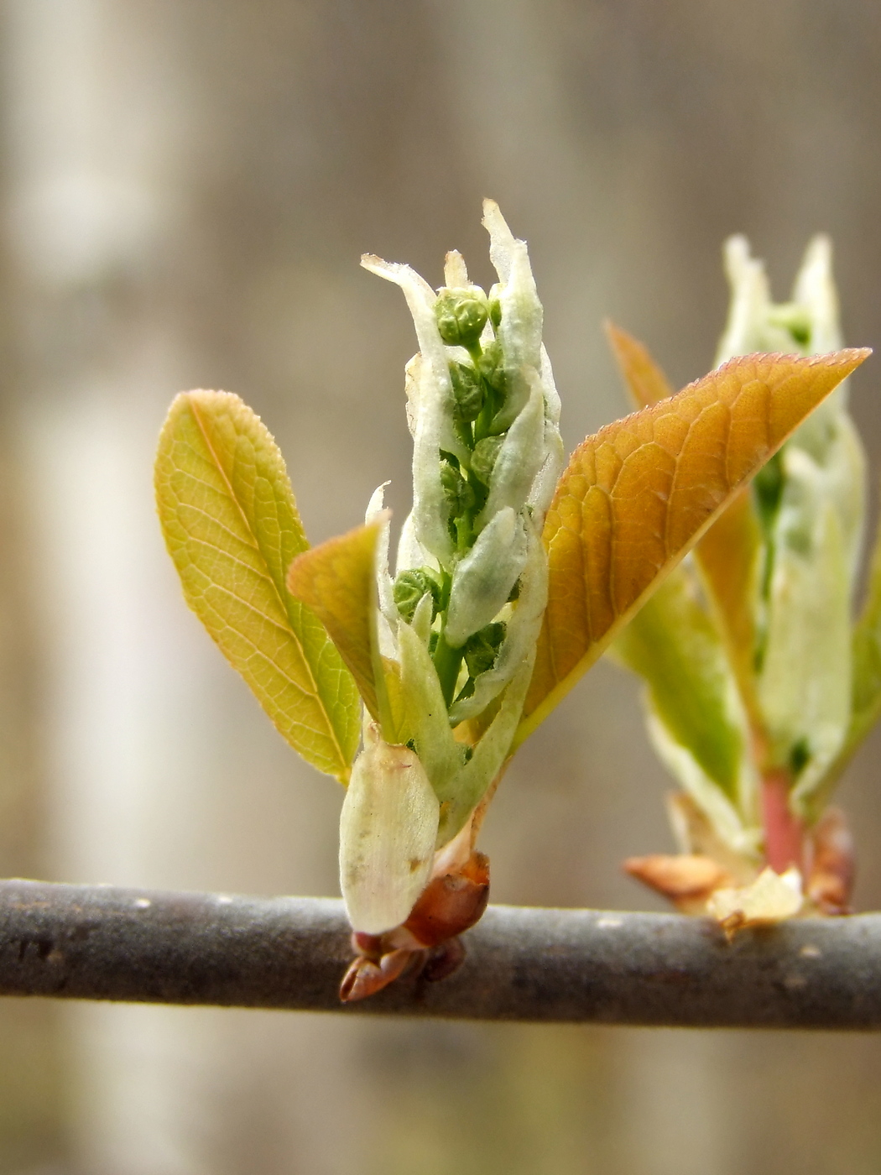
The surface at column 638, row 508 lies at roughly 0.057 m from the camera.
Depth-wise, of the surface at column 733, row 756 and the orange-tinged leaf at pixel column 657, row 501, the nearer is the orange-tinged leaf at pixel column 657, row 501.
The reddish bud scale at pixel column 422, row 933 is at a depth of 0.057 m.
Seen from the camera, the surface at column 141, row 938 lies at a depth of 0.060 m.
